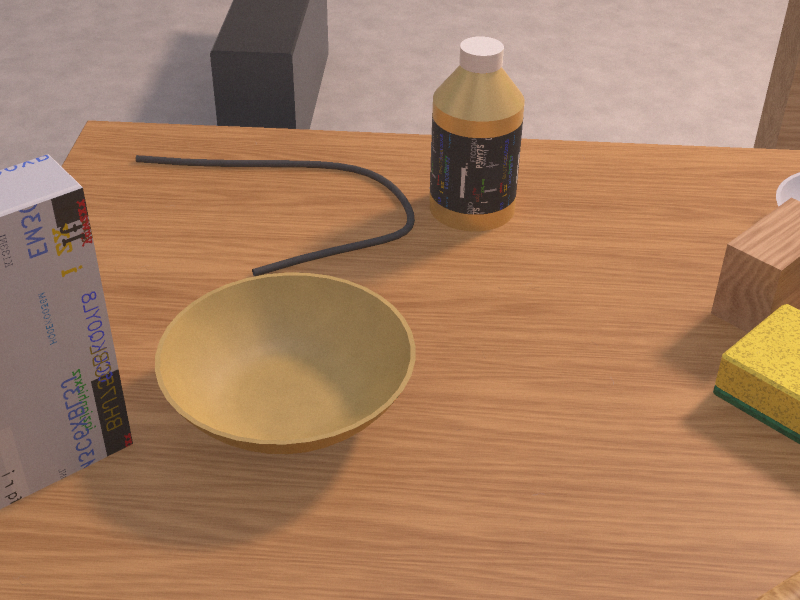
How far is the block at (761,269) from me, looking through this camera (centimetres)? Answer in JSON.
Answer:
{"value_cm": 70.2}
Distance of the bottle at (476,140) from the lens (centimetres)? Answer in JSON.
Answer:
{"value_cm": 77.2}
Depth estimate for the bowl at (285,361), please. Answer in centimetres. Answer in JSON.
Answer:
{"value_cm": 70.0}
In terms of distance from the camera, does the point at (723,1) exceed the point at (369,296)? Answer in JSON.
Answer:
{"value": true}
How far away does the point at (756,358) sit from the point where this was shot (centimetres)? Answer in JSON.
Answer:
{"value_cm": 66.4}
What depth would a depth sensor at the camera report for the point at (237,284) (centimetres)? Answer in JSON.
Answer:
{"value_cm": 70.0}
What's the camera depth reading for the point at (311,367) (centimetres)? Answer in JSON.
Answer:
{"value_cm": 69.5}
